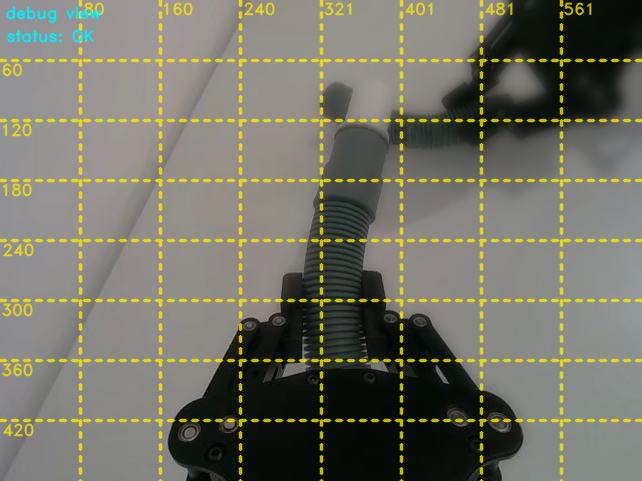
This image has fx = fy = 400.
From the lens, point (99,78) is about 13.7 in away.
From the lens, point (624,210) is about 10.4 in away.
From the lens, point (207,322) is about 11.3 in away.
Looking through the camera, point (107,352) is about 11.5 in away.
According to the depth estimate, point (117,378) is 11.0 in from the camera.
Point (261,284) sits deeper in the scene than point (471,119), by 2.0 in.
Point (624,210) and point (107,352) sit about 14.9 in from each other.
